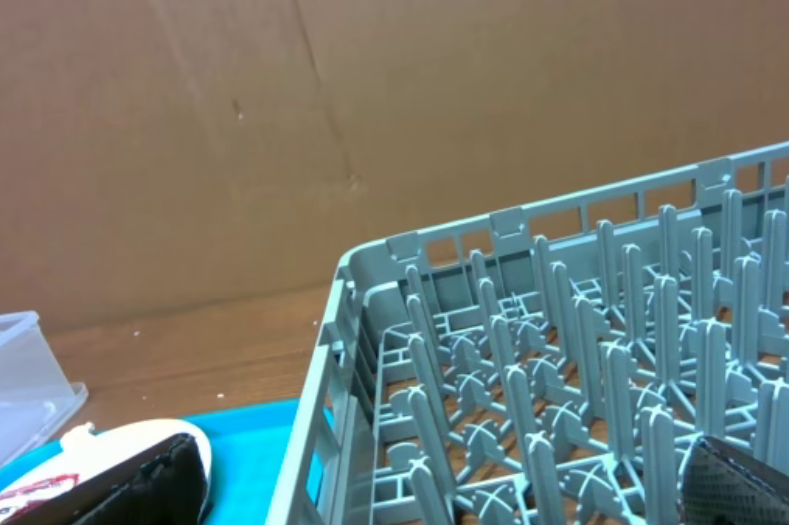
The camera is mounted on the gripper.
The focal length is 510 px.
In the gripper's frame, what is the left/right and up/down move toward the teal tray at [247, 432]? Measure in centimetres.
left: 16.0 centimetres; down: 21.5 centimetres

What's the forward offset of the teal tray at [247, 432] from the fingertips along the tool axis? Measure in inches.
9.8 inches

